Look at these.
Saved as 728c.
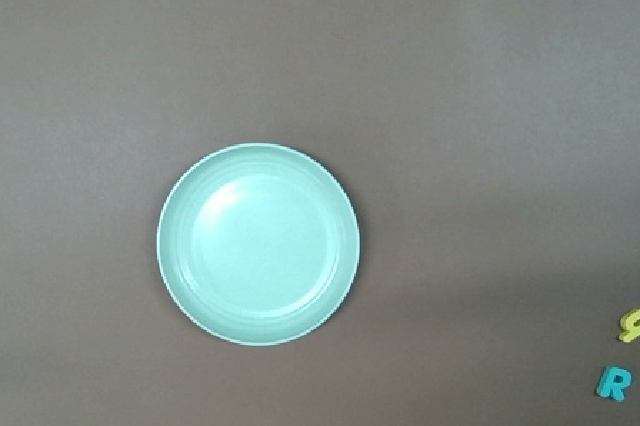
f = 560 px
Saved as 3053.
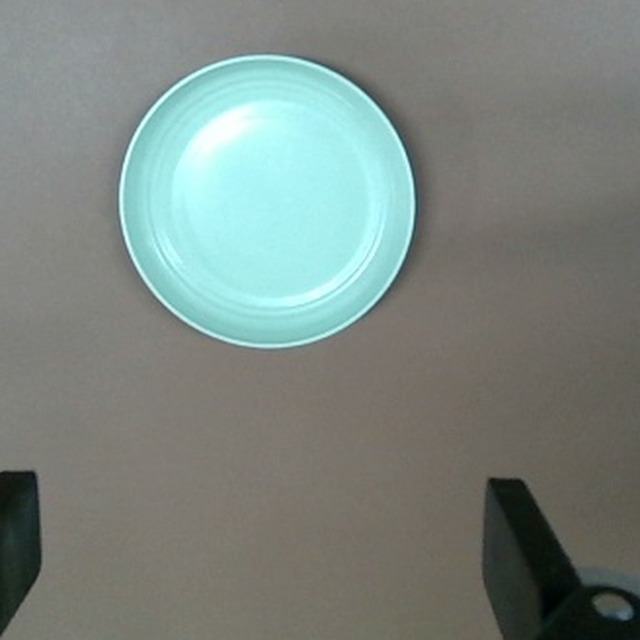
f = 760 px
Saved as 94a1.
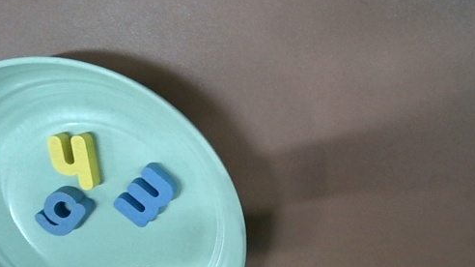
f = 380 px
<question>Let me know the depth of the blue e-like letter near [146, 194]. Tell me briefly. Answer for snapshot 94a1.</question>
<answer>Maybe 22.2 centimeters.</answer>
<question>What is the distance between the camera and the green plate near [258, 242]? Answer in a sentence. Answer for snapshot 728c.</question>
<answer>Its depth is about 56.5 centimeters.</answer>
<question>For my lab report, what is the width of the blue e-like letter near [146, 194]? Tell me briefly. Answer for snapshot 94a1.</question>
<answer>Looks like 2.4 centimeters.</answer>
